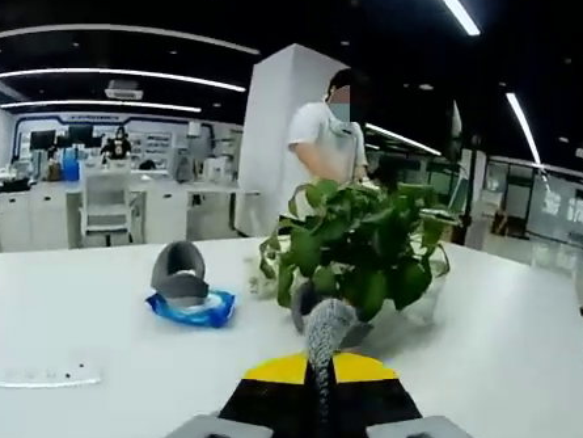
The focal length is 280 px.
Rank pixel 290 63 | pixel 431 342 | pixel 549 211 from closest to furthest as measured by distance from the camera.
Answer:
pixel 431 342, pixel 290 63, pixel 549 211

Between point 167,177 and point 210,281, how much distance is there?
114.83 inches

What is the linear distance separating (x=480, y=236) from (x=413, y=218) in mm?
2986

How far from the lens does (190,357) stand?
0.382 meters

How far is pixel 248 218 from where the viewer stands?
3.441 meters

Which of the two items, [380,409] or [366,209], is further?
[366,209]

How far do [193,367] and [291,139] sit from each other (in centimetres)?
127.3

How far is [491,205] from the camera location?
212.40 inches

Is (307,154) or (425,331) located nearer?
(425,331)

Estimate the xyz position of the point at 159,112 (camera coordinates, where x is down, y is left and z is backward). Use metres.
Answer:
(-2.310, 2.962, -5.296)

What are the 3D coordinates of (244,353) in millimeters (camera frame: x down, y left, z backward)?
(217, 83, -414)

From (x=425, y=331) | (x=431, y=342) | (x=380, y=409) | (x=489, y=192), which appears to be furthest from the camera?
(x=489, y=192)

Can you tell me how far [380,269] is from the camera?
0.428 m

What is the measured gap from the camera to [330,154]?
1.483 meters

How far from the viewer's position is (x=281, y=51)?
10.471 feet

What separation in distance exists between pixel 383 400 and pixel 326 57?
3809 millimetres

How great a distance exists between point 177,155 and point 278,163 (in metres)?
1.251

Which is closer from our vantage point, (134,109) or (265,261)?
(265,261)

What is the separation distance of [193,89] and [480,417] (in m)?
6.513

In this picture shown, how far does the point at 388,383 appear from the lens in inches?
2.80

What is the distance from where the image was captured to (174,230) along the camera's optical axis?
2482 mm

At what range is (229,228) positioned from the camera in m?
3.972

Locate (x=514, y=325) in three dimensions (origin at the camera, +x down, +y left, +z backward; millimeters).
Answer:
(270, -548, -491)
